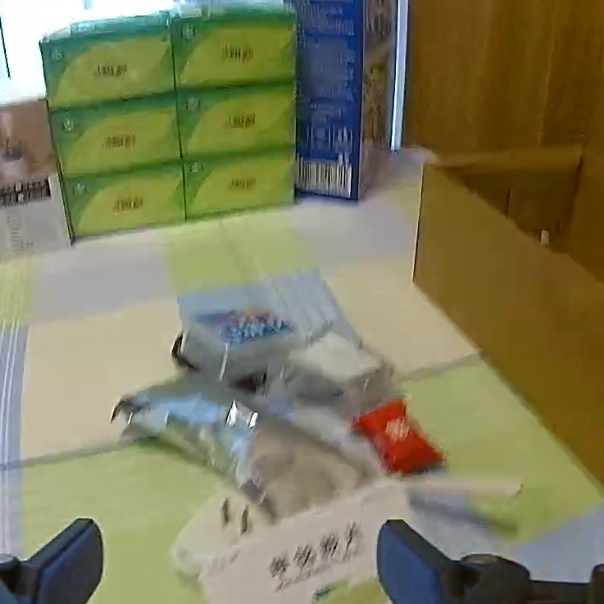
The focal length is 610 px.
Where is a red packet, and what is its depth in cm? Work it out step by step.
Position in the image: (396, 435)
Endpoints: (374, 408), (422, 473)
Apparent size = √((422 - 374)² + (473 - 408)²) = 81 px
Actual size ≈ 5.8 cm
Distance from the camera = focal length · actual size / apparent size = 610 · 5.8 / 81 = 43.7 cm
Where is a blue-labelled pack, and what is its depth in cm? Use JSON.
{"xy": [242, 330], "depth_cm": 45.6}
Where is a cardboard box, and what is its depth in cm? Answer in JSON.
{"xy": [574, 296], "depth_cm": 36.2}
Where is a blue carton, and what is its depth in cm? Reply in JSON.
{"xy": [341, 87], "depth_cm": 61.6}
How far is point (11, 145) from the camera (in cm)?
56.5
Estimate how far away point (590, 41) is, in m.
0.816
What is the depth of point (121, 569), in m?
0.358
